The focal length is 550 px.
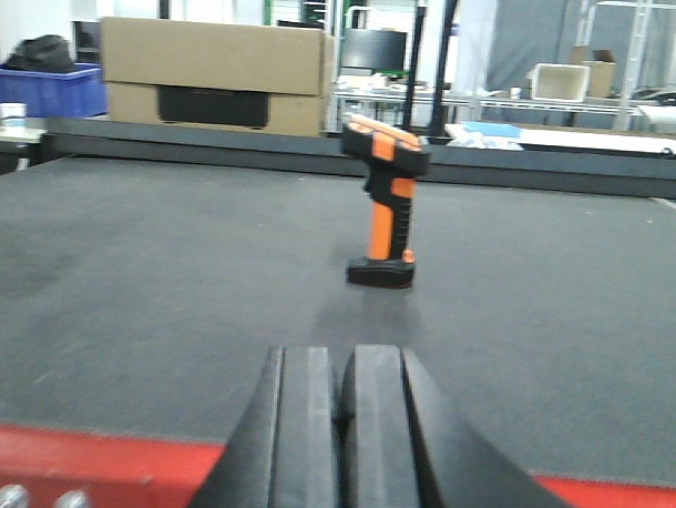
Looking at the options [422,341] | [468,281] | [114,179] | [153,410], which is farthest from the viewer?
[114,179]

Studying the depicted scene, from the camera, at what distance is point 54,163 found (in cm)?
112.7

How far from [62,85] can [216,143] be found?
95.4 cm

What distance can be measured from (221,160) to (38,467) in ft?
3.055

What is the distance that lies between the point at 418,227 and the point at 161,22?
0.718 m

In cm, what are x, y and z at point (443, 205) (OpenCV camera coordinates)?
(18.6, -8.5, 96.0)

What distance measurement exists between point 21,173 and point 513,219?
0.905m

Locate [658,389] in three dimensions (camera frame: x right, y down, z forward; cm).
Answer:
(25.7, 10.9, 44.4)

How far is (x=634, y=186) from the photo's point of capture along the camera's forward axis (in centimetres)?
112.3

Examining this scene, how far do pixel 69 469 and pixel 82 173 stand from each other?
2.825ft

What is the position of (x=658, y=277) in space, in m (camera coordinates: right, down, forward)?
(0.398, 0.029, 0.684)

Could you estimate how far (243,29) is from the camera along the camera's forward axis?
44.02 inches

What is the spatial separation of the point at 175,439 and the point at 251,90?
3.070ft

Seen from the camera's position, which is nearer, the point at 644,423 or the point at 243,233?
the point at 644,423

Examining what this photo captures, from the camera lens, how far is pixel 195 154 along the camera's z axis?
1.188 metres

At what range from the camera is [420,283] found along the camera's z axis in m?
0.624

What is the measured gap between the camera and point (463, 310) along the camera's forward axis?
1.853 ft

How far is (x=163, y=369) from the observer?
16.90 inches

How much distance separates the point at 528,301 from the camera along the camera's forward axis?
595 millimetres

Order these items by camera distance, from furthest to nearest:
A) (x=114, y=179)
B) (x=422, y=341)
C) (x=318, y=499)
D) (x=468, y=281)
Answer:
(x=114, y=179)
(x=468, y=281)
(x=422, y=341)
(x=318, y=499)

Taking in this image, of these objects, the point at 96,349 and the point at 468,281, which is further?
the point at 468,281

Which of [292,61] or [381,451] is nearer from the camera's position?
[381,451]

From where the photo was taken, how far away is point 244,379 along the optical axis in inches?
16.63
